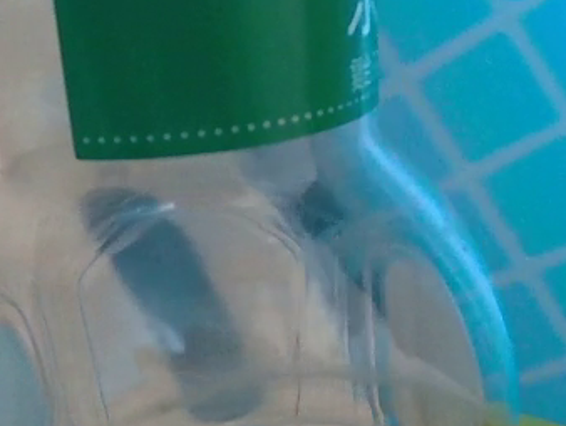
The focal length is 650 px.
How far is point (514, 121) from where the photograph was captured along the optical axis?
0.669ft

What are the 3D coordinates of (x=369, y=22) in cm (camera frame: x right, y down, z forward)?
(2.5, -5.6, 19.1)

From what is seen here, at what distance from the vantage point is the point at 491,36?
196 mm

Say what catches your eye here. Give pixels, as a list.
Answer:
- clear plastic bottle (205, 287)

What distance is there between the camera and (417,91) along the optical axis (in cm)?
20.8

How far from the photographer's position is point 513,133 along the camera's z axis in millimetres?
205

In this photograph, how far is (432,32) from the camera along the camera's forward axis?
0.200 m

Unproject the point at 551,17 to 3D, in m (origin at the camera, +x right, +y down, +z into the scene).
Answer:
(0.077, -0.056, 0.190)

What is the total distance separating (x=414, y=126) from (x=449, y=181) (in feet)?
0.071

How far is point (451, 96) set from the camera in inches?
8.13

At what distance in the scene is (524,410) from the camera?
0.242 meters

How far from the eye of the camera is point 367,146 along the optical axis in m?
0.217
